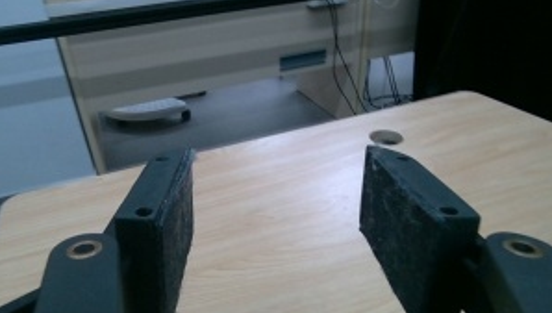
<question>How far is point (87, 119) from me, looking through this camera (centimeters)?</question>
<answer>Looks like 144.0 cm.</answer>
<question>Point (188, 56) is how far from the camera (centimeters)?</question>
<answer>I'd estimate 154.8 cm.</answer>
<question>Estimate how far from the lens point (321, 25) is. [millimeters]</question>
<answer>It's 1683 mm away.</answer>
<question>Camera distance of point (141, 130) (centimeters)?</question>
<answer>The camera is 202.3 cm from point (141, 130).</answer>
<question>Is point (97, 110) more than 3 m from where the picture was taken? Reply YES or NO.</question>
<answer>NO</answer>
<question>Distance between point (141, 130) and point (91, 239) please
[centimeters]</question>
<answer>It's about 207.2 cm.</answer>
